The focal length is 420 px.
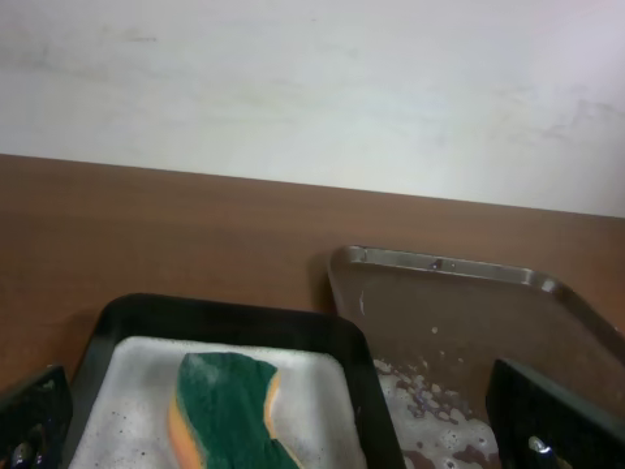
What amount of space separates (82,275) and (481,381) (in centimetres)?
35.7

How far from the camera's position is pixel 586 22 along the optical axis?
642 mm

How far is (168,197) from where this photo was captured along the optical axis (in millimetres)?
529

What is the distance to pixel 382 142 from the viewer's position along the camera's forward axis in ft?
2.166

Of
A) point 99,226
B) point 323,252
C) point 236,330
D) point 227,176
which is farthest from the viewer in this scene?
point 227,176

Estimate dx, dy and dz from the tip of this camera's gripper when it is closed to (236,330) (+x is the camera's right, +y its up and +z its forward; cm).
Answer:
(-5.1, -4.0, 22.8)

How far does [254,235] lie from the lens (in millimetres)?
495

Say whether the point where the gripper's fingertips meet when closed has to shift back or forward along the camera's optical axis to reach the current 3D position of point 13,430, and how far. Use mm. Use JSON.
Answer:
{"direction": "back", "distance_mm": 24}

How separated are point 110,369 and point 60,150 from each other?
15.60 inches

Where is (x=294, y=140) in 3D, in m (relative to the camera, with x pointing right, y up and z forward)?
(-0.027, 0.139, 0.624)

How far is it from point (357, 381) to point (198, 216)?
0.286 m

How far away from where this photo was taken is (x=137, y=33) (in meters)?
0.505

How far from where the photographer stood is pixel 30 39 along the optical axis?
47.8cm

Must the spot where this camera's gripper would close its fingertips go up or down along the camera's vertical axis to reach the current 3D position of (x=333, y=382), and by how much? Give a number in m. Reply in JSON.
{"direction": "down", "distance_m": 0.077}

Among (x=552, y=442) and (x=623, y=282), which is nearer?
(x=552, y=442)

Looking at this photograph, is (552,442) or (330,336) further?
(330,336)

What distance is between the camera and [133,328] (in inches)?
12.10

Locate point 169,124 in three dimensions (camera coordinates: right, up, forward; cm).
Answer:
(-19.7, 15.1, 56.9)

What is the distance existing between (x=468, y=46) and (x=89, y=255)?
56.9cm

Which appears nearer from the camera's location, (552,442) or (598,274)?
(552,442)

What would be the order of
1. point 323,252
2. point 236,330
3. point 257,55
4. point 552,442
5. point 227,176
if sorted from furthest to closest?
1. point 227,176
2. point 257,55
3. point 323,252
4. point 236,330
5. point 552,442

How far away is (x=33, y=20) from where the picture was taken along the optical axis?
0.470 metres

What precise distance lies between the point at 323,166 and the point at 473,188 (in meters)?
0.274

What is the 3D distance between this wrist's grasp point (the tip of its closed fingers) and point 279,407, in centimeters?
21.3

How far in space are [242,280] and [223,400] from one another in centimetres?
17.3

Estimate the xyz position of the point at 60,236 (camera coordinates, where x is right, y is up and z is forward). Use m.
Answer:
(-0.253, -0.002, 0.406)

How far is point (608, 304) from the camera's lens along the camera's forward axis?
53.9 centimetres
